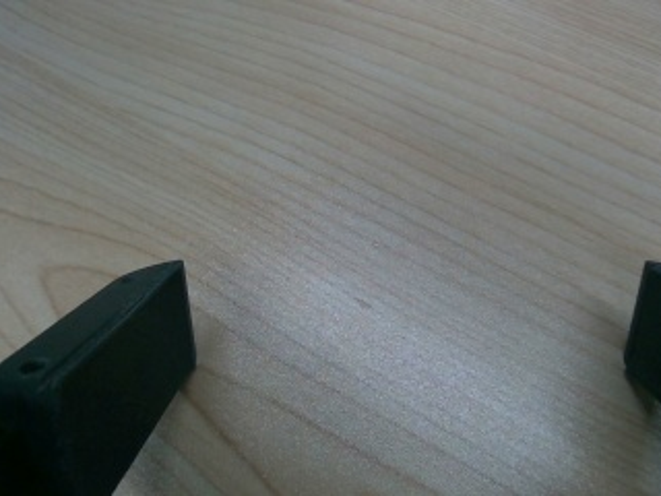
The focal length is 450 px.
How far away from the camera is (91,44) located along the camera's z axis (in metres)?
0.148

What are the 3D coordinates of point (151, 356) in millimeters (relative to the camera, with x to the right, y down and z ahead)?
(-27, 16, 70)

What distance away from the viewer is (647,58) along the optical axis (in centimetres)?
12.9

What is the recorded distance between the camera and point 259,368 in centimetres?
9.7

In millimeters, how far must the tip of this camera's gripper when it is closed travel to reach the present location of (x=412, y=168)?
28

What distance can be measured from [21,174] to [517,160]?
13.2cm

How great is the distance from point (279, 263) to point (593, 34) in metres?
0.123

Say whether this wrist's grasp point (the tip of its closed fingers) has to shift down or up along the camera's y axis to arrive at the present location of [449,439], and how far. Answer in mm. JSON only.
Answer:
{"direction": "down", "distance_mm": 32}

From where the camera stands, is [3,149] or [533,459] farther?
[3,149]

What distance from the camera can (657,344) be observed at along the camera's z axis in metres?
0.072

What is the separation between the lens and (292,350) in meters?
0.098

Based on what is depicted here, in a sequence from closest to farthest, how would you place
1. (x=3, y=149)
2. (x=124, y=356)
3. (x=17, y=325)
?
(x=124, y=356) < (x=17, y=325) < (x=3, y=149)

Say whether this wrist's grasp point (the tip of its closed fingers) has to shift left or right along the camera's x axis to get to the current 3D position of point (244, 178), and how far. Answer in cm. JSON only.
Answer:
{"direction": "left", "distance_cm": 4.1}

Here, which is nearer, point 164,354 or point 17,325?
point 164,354

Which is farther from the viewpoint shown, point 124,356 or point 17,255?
point 17,255

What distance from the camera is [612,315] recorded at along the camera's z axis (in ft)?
0.313

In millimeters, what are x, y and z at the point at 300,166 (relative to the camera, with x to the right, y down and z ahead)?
(-8, -22, 120)

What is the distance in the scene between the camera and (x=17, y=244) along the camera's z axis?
0.380 ft

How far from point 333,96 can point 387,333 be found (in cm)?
7.2

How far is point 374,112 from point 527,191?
0.047 meters

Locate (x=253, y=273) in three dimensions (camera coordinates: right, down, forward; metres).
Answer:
(-0.018, 0.006, 0.107)

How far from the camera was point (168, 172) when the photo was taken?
0.122 m

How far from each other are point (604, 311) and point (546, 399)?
0.083ft

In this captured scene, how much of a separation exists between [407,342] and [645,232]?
65 mm

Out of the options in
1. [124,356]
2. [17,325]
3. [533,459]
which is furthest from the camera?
[17,325]

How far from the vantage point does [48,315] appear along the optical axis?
0.349ft

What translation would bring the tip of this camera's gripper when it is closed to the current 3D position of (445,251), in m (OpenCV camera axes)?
(0.009, -0.006, -0.005)
